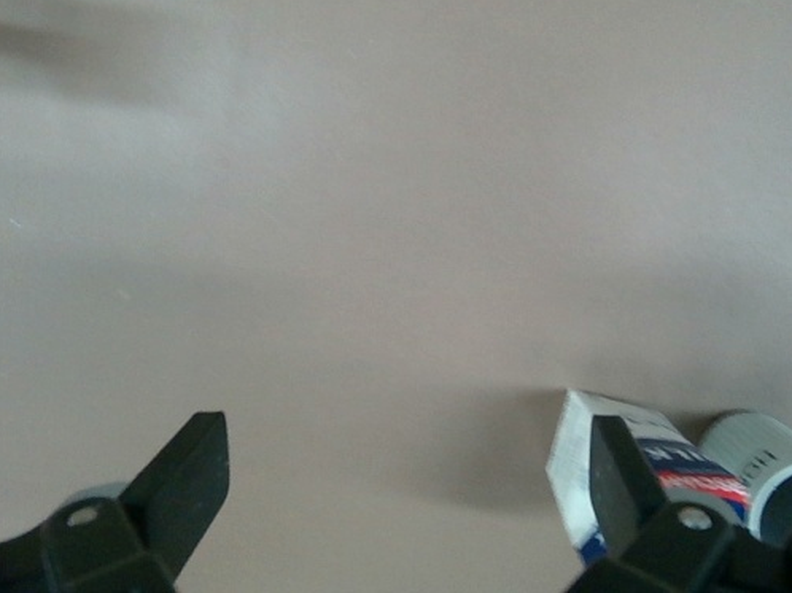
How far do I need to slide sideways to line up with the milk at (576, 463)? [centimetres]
9.9 centimetres to the right
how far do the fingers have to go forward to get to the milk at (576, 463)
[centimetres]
24.9 centimetres
